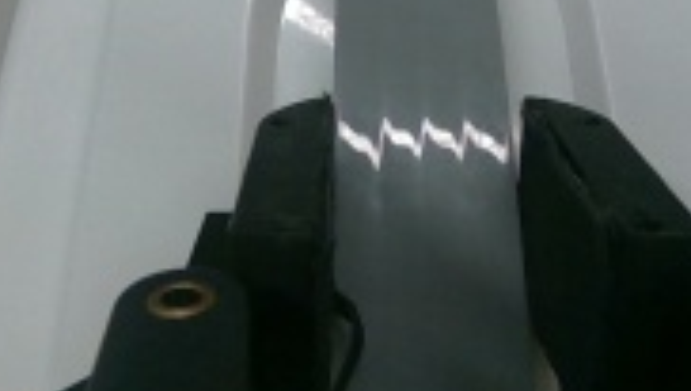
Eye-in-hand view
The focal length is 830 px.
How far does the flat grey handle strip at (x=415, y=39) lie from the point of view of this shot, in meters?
0.147 m.
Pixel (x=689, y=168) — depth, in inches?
6.3 in.
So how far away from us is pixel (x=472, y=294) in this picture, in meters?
0.112 m.
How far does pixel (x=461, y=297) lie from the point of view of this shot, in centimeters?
11.1 cm.
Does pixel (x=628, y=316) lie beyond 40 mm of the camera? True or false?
True.
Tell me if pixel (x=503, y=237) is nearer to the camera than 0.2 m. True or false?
True.
